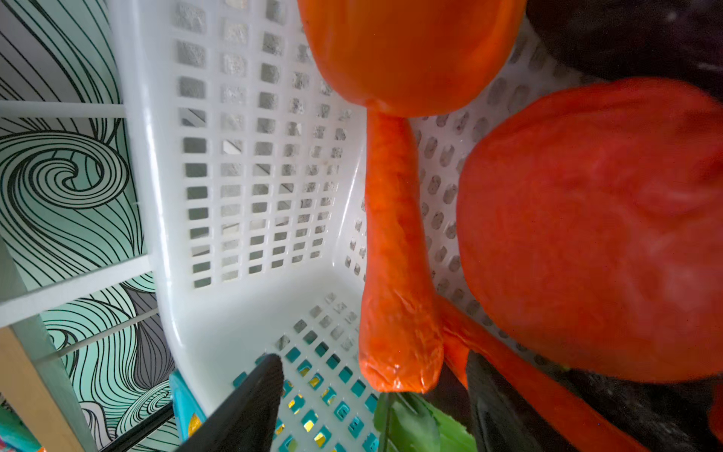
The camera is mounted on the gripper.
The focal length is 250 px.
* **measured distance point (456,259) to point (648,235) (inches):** 4
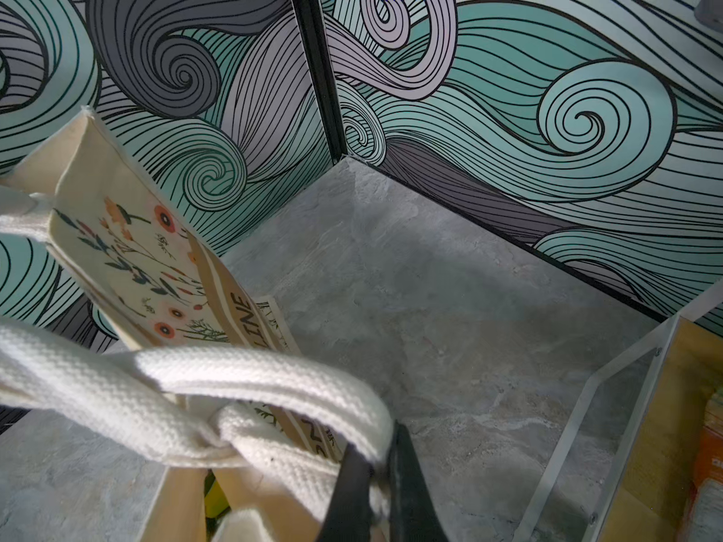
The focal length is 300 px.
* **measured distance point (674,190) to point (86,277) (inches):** 20
